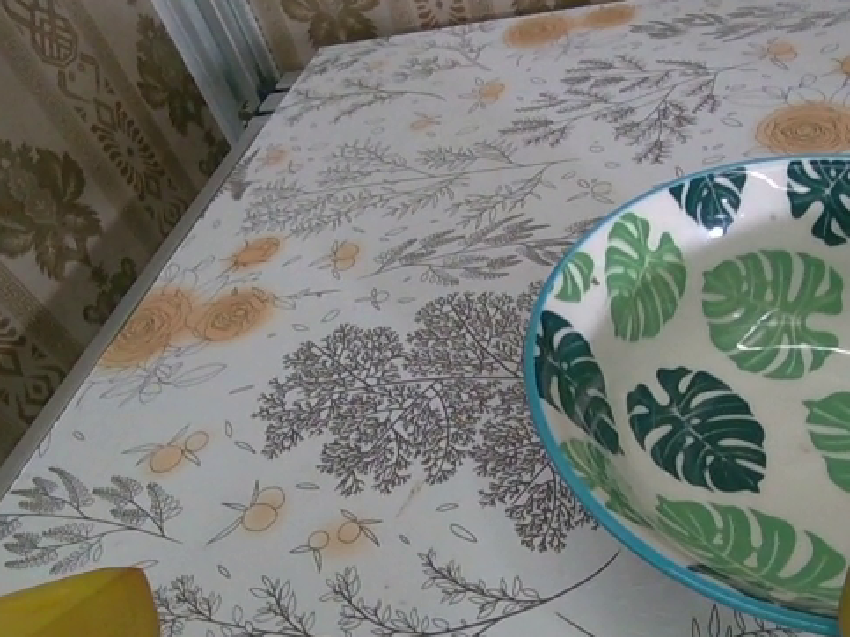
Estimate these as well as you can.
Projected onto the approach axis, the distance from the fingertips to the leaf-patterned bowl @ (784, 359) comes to 9.5 centimetres.
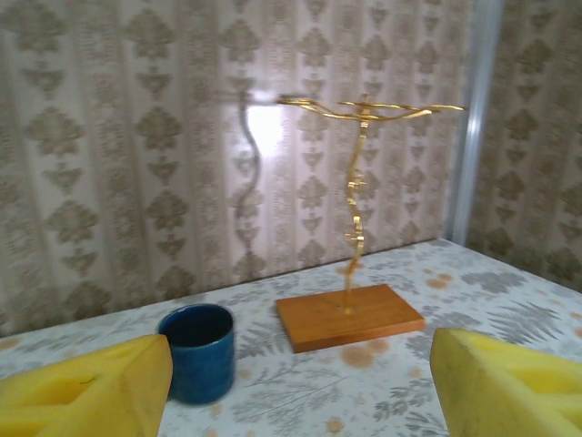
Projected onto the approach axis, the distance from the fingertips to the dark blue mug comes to 27.4 centimetres.
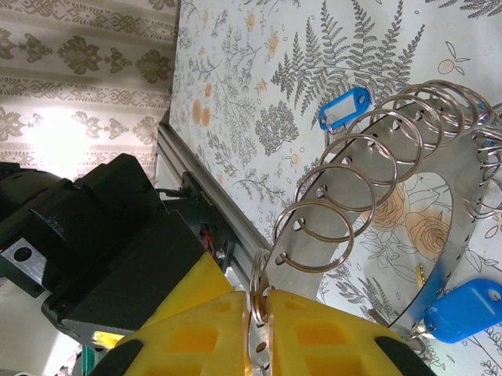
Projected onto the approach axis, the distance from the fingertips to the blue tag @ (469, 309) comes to 4.8 centimetres.
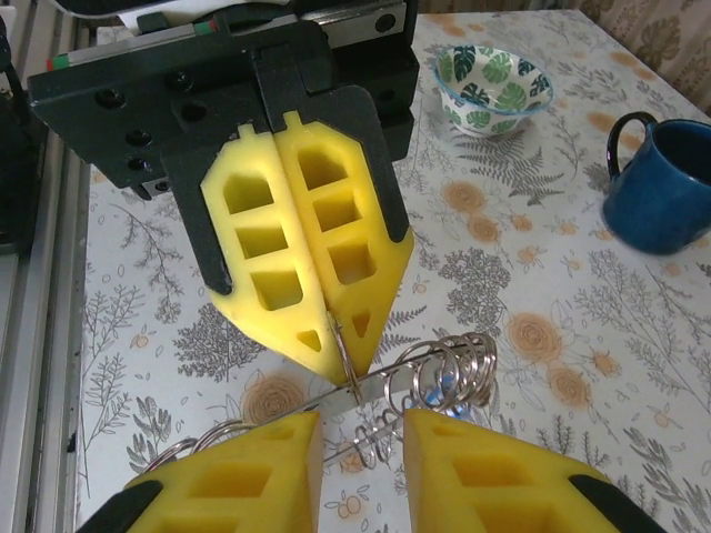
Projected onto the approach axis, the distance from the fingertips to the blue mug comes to 26.5 centimetres.
